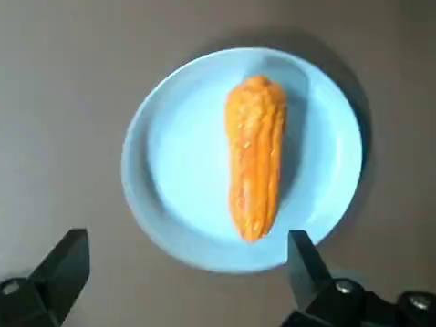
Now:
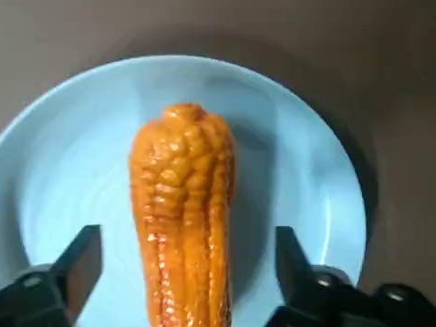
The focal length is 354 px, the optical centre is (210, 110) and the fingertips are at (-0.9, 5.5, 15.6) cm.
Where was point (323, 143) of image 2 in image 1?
[337, 101]
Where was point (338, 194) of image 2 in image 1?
[346, 133]
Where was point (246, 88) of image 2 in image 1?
[291, 67]
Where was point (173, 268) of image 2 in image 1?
[250, 169]
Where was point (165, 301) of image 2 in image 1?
[244, 187]
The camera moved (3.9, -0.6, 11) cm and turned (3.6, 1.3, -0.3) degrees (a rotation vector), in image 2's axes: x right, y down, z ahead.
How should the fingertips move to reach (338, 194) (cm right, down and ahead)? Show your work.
Same point in image 1: (346, 133)
Lens distortion: small
Without the rotation = (346, 133) rotated by (-3.6, -1.3, 0.3) degrees = (337, 156)
Shift in y = 156 − 194 = -38 px
Pixels from centre = 156 − 110 = 46 px
Depth = (focal length × move down − pixels from centre × move ahead) / shift = (354 × (-0.6) − 46 × 11) / (-38) = (-212.4 − 506) / (-38) = -718.4 / (-38) = 18.9 cm
Right of the camera = (x − centre x) × depth / focal length = (338 − 210) × 18.9 / 354 = 6.8 cm
Down from the camera = (y − centre y) × depth / focal length = (194 − 110) × 18.9 / 354 = 4.5 cm
Offset = (right, down, depth) − fingertips = (6.8, 4.5, 18.9) − (-0.9, 5.5, 15.6) = (7.7, -1.0, 3.3) cm
If I closed now, would that point be between the fingertips? no
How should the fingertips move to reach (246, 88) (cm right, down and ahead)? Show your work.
Same point in image 1: (291, 67)
Lens distortion: small
Without the rotation = (291, 67) rotated by (-3.6, -1.3, 0.3) degrees = (282, 90)
Shift in x = 282 − 246 = 36 px
Pixels from centre = 282 − 210 = 72 px
Depth = (focal length × move right − pixels from centre × move ahead) / shift = (354 × 3.9 − 72 × 11) / 36 = (1380.6 − 792) / 36 = 588.6 / 36 = 16.4 cm
Right of the camera = (x − centre x) × depth / focal length = (246 − 210) × 16.4 / 354 = 1.7 cm
Down from the camera = (y − centre y) × depth / focal length = (88 − 110) × 16.4 / 354 = -1.0 cm
Offset = (right, down, depth) − fingertips = (1.7, -1.0, 16.4) − (-0.9, 5.5, 15.6) = (2.6, -6.5, 0.8) cm
If I closed now, would that point be between the fingertips? no
